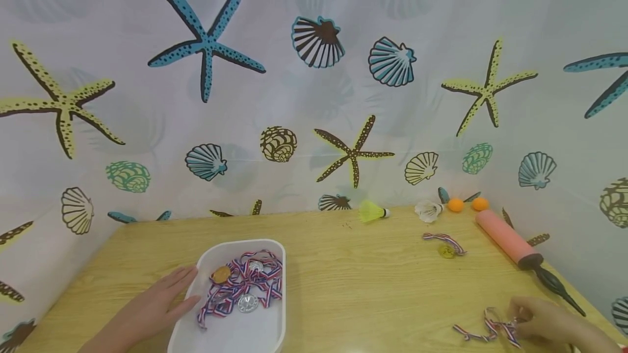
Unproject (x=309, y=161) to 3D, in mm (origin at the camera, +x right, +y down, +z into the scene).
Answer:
(-54, -37, 636)

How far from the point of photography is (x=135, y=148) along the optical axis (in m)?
0.560

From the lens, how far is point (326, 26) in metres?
0.465

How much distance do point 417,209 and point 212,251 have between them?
51.0 cm

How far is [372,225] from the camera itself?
67.5cm

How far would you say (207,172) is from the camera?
61.7cm

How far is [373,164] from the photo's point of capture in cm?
65.3

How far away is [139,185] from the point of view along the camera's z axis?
61.7 cm

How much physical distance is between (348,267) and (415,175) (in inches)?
12.46

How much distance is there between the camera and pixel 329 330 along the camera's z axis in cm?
44.2

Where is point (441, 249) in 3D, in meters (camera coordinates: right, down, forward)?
(0.255, 0.192, 0.604)

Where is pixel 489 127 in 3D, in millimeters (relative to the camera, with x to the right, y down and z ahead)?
(384, -128, 634)

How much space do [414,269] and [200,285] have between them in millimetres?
421

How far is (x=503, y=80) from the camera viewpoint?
570 millimetres

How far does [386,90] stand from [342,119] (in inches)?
4.47

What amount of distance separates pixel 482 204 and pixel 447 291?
0.338 meters

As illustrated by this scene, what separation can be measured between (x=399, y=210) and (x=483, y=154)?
10.54 inches

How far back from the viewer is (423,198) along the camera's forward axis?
738 mm

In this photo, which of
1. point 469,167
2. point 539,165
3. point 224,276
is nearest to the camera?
point 224,276

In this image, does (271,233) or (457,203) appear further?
(457,203)

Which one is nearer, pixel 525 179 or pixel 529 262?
pixel 529 262

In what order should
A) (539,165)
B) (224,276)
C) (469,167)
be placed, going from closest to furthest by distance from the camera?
(224,276) < (539,165) < (469,167)
